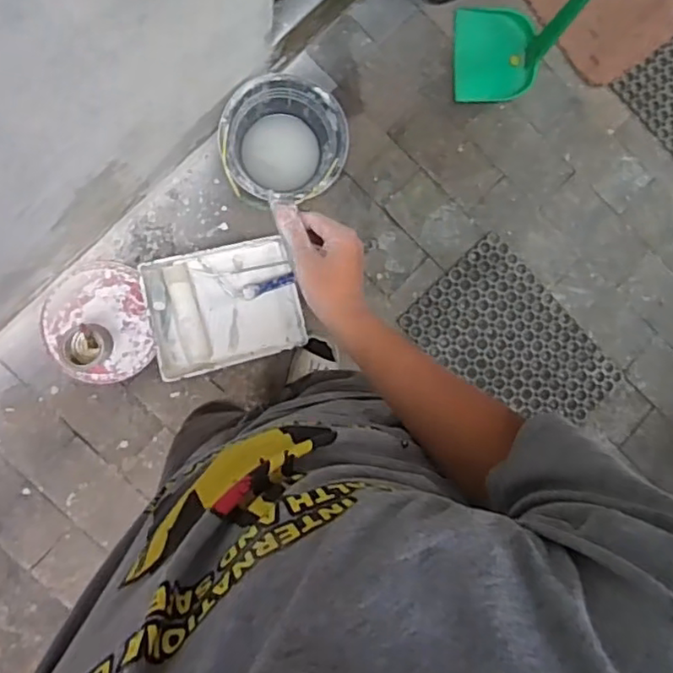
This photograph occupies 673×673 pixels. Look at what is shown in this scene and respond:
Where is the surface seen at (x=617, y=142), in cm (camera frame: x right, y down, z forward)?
(76.6, -54.0, 161.5)

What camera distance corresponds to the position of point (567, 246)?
5.226ft

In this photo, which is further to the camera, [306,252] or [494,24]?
[494,24]

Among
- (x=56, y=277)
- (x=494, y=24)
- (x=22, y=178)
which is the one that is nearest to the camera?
(x=22, y=178)

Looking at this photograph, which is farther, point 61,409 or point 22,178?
point 61,409

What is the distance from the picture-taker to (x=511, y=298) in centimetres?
156.4

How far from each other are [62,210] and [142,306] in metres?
0.371

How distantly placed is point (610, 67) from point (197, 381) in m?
1.357

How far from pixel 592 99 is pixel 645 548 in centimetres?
162.5

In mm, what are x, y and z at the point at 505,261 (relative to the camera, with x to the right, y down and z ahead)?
(437, -206, 1564)

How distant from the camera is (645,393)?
1641mm

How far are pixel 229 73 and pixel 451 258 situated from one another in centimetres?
72.4

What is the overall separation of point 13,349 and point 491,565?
142.4 cm

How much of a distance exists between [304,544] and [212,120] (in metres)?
1.217

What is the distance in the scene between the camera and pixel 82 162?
100.9 cm

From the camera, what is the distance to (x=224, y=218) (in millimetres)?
1468

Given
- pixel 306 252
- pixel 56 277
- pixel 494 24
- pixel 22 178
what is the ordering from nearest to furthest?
1. pixel 306 252
2. pixel 22 178
3. pixel 56 277
4. pixel 494 24

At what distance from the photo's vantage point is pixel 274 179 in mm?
1475

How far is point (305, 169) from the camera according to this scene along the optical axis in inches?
58.04

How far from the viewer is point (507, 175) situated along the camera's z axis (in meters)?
1.569

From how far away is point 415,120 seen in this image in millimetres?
1535

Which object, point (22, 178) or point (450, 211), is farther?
point (450, 211)

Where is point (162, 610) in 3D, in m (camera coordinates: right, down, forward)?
(-0.076, 0.116, 0.278)
